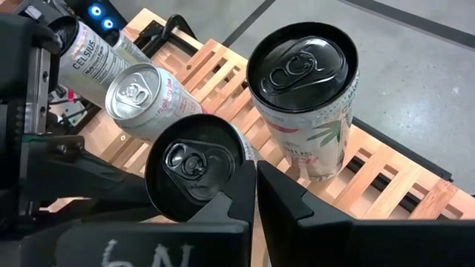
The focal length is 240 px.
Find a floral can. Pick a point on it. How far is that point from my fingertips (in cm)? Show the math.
Where the fingertips would meet: pixel (258, 172), depth ≈ 10.9 cm
Floral can: pixel (308, 96), depth ≈ 11.4 cm
Forward = object depth - fingertip depth = 11.4 - 10.9 = 0.5 cm
Right of the fingertips ≈ 2.4 cm
Down from the fingertips ≈ -3.5 cm
Total distance = √(forward² + right² + down²) = √(0.5² + 2.4² + (-3.5)²) = 4.3 cm
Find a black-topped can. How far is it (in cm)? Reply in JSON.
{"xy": [194, 170], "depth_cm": 12.0}
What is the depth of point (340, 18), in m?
1.49
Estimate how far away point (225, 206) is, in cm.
6.5
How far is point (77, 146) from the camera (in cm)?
14.7
